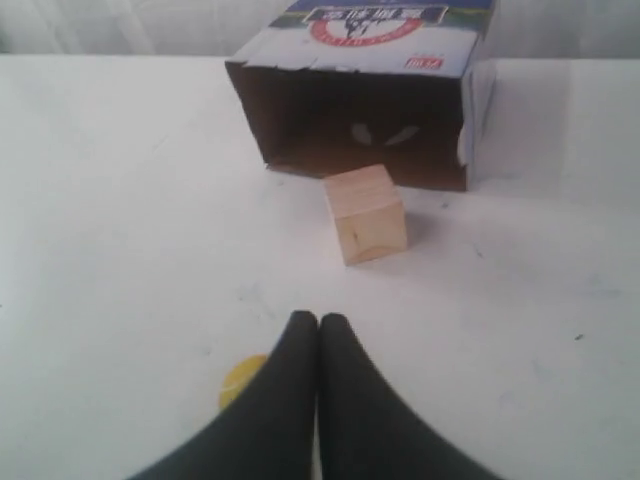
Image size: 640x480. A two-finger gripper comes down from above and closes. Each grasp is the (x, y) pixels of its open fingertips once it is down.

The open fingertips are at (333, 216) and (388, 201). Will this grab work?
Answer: No

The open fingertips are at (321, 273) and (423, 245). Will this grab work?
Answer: No

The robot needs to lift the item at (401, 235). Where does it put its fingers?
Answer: [[321, 226], [407, 204]]

